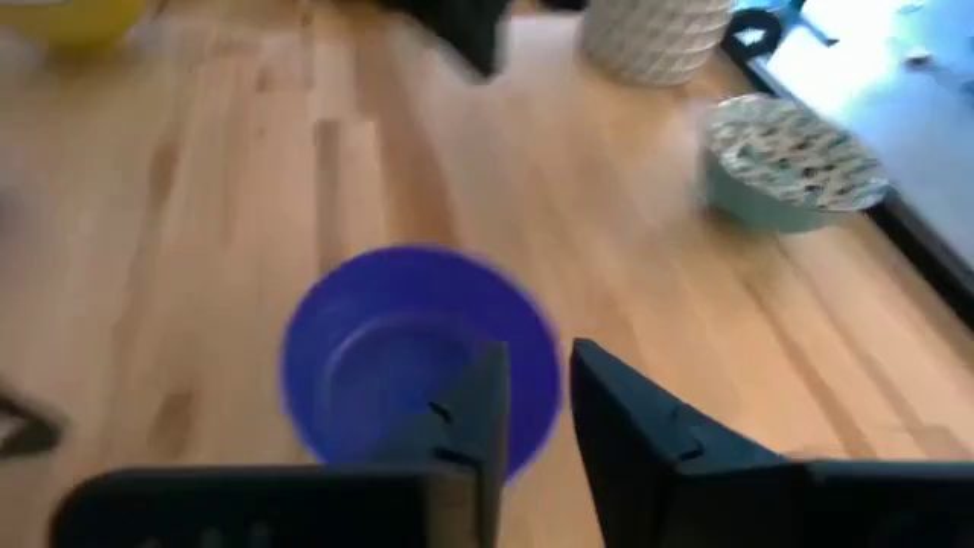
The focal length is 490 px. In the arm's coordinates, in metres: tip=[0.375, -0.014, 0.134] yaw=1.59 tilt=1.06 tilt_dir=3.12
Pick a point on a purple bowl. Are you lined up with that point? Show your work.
Purple bowl: pixel (411, 366)
Going straight down, the gripper lands at: (493, 525)
Error right in the image ≈ -0.044 m
Error up in the image ≈ 0.072 m
Image right, in the arm's axes = (cos(yaw), sin(yaw)) = (cos(1.59), sin(1.59)) = (-0.019, 1.000)
Image up, in the arm's axes = (-sin(yaw), cos(yaw)) = (-1.000, -0.019)
Move = error right · image right + error up · image up = -0.044 · (-0.019, 1.000) + 0.072 · (-1.000, -0.019) = (-0.071, -0.045) m
Goal = tip + move = (0.375, -0.014) + (-0.071, -0.045) = (0.304, -0.059) m
Distance to move = √((-0.071)² + (-0.045)²) = 0.084 m
Lined up (within 0.02 m)? 0.084 ≥ 0.02, so no
